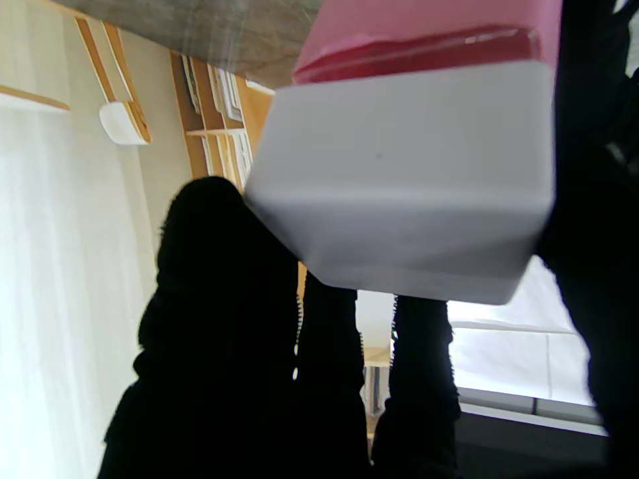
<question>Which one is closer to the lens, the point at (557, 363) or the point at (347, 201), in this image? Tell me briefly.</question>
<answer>The point at (347, 201), by the look of it.</answer>
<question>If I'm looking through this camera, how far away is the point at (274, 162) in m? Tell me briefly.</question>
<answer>The camera is 0.083 m from the point at (274, 162).</answer>
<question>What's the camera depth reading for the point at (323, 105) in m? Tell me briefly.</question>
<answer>Depth: 0.084 m.</answer>
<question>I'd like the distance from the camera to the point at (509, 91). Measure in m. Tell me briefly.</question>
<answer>Looks like 0.070 m.</answer>
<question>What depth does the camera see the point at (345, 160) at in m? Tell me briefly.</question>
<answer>Depth: 0.077 m.</answer>
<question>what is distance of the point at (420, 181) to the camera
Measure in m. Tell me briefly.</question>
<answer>About 0.070 m from the camera.</answer>
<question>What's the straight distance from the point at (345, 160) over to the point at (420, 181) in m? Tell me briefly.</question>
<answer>Estimated: 0.017 m.</answer>
